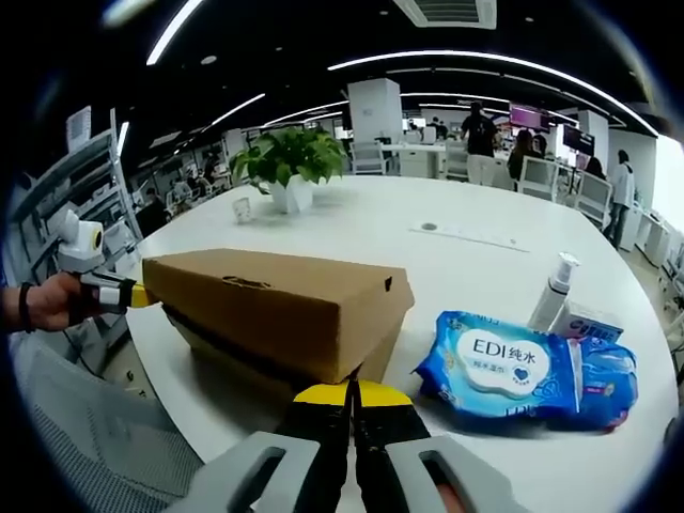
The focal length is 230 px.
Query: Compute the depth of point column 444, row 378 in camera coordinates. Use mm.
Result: 171 millimetres
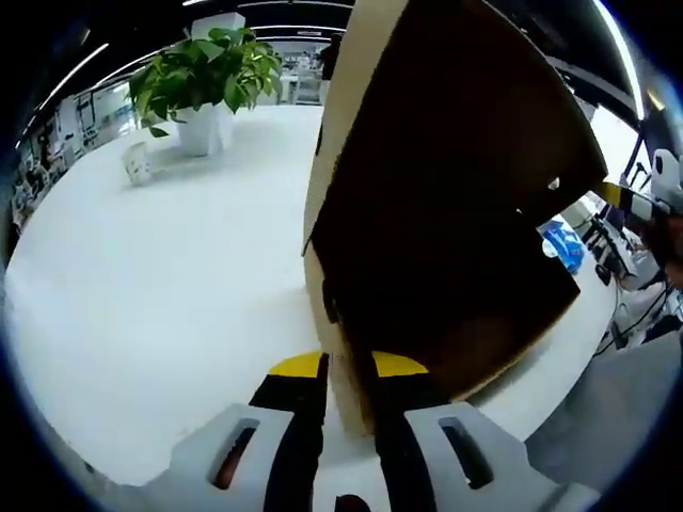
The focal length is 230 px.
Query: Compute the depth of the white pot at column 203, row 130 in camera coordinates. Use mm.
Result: 352 millimetres
